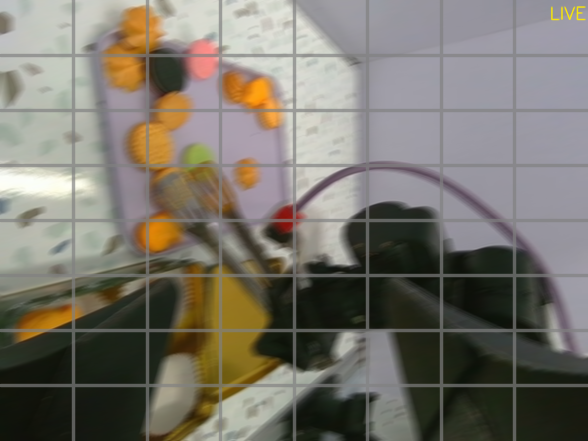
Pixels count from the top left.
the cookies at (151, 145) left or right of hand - left
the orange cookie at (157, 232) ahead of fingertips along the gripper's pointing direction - 15 centimetres
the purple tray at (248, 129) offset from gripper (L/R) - left: 6 centimetres
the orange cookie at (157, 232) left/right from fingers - left: 13 centimetres
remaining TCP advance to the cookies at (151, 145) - 22 centimetres
